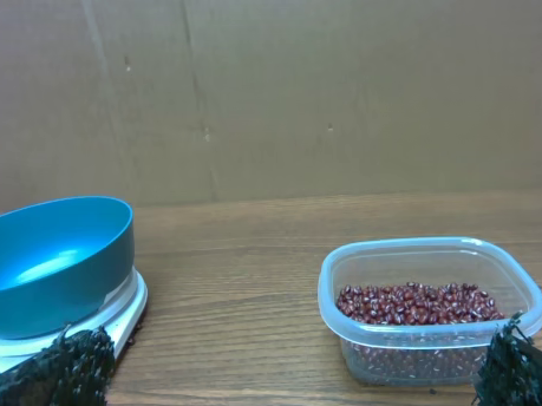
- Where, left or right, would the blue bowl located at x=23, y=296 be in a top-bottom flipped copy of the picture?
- left
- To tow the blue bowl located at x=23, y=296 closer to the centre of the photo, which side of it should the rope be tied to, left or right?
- right
